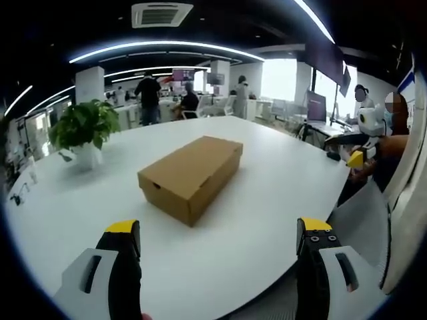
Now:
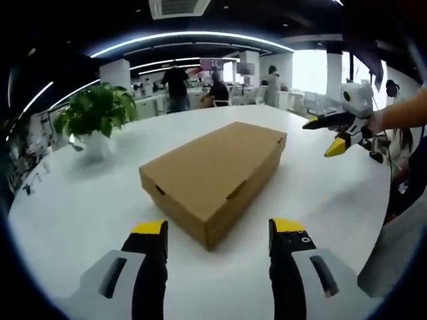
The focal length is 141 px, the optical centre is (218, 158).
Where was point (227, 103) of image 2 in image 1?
[196, 114]
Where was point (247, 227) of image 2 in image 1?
[215, 211]
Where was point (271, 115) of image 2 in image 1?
[238, 126]
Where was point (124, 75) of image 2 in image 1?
[98, 83]
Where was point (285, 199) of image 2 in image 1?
[243, 192]
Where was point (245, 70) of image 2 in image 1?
[216, 80]
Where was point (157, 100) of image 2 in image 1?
[130, 110]
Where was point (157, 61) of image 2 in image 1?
[130, 69]
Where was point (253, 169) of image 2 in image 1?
[215, 170]
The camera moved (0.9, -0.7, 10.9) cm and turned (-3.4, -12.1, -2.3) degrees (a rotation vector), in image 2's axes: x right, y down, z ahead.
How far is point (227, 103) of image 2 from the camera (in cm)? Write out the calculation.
In image 1: (196, 114)
Lens distortion: small
Corrected for the turn = (196, 114) rotated by (3.4, 12.1, 2.3) degrees = (228, 105)
Parallax in y = 105 - 103 = 2 px, too small to triangulate
Estimated depth ≈ 260.8 cm
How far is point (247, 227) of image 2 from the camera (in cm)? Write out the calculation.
In image 1: (215, 211)
Lens distortion: too large to triangulate
Estimated depth ≈ 21.2 cm
